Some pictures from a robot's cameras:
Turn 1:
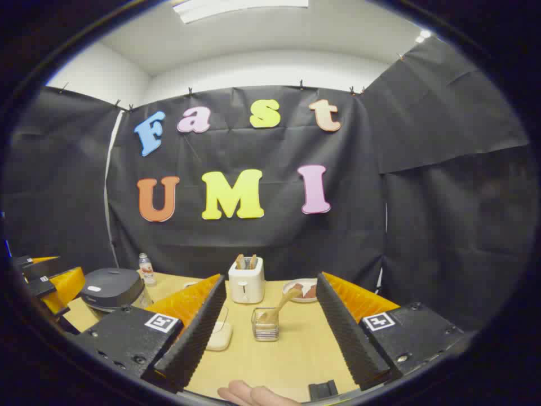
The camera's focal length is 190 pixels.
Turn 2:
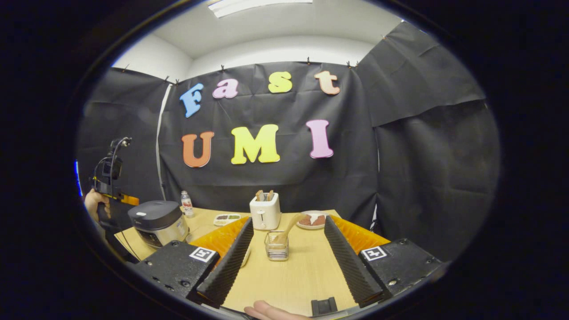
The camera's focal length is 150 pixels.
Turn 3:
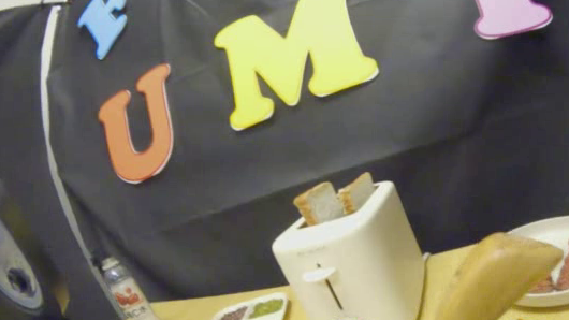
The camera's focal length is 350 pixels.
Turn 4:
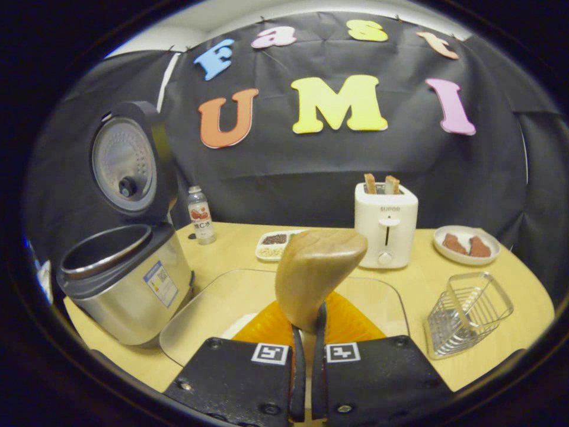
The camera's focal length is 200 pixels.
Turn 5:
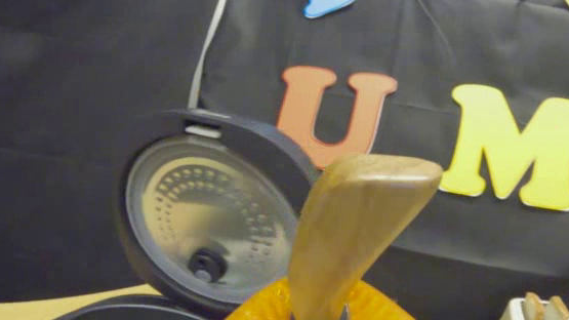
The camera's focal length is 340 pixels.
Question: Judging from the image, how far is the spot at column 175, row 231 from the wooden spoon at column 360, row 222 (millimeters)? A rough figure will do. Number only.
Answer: 277

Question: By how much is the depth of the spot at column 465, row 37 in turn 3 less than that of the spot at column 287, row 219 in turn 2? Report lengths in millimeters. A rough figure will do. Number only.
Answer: 229

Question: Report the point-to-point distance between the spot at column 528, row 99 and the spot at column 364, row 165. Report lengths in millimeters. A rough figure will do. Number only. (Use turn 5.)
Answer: 812

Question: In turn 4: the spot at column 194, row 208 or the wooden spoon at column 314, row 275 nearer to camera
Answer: wooden spoon at column 314, row 275

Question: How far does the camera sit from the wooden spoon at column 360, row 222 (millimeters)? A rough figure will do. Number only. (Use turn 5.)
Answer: 84

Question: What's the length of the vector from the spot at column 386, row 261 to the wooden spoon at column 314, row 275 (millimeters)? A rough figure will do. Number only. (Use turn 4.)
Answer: 318

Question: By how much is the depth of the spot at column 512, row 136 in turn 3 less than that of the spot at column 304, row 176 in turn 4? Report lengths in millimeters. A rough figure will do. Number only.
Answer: 159

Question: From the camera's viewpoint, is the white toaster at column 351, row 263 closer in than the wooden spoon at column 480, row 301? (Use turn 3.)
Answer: No.

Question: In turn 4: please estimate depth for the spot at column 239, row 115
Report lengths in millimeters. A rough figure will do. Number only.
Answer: 710

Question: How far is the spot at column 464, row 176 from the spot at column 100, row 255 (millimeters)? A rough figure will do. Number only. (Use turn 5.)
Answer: 1023

